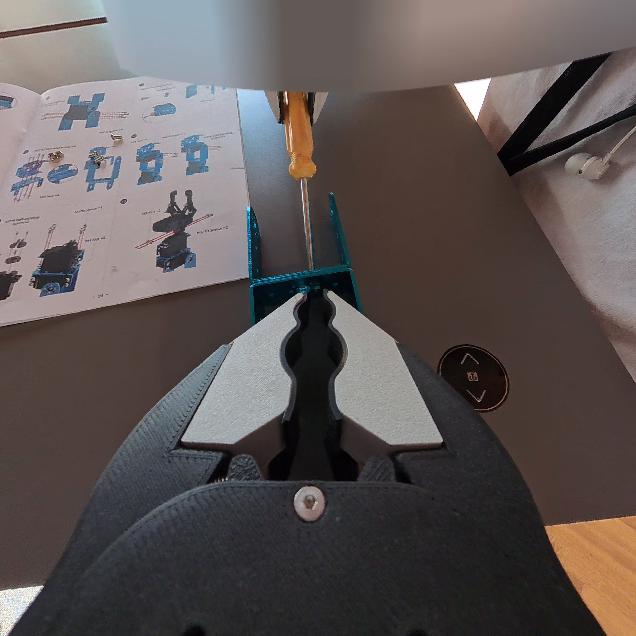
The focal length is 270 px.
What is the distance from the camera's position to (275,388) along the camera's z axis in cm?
7.9

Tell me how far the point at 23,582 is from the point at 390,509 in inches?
6.93

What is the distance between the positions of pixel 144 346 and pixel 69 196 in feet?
0.531

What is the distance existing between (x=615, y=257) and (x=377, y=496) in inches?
7.16

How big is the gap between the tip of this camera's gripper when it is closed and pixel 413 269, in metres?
0.065

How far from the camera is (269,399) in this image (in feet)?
0.248

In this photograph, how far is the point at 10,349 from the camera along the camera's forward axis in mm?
163

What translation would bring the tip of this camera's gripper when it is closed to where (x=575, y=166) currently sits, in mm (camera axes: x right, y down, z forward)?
(153, -75, 5)

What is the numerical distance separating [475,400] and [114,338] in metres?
0.207

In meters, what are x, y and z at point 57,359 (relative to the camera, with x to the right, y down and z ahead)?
(-0.155, 0.025, 0.159)

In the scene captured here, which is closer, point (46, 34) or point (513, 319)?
point (513, 319)

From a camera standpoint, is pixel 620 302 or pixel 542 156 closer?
pixel 620 302

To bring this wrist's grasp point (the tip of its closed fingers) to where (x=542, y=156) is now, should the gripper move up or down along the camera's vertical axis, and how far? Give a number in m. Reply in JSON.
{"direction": "up", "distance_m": 0.093}

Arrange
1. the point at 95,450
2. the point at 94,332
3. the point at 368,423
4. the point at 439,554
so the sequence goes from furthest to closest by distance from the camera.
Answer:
the point at 94,332 → the point at 95,450 → the point at 368,423 → the point at 439,554

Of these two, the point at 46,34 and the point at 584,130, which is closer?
the point at 584,130

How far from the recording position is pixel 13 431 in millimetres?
143

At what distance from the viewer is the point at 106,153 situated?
23.7 cm

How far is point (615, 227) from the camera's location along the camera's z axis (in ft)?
0.459

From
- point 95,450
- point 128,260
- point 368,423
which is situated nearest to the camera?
point 368,423

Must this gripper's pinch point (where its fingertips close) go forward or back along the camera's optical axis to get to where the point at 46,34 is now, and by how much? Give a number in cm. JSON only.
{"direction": "forward", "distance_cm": 19.7}

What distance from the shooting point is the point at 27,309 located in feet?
0.570

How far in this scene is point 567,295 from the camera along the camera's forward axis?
154 millimetres

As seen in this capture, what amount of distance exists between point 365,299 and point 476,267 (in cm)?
7.3

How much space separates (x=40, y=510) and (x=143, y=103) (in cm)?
33.9

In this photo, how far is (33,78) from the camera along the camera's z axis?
0.303m

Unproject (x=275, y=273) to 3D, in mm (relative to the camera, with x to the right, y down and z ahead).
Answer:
(-28, -29, 174)

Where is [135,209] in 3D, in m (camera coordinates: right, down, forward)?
(-0.141, -0.084, 0.206)
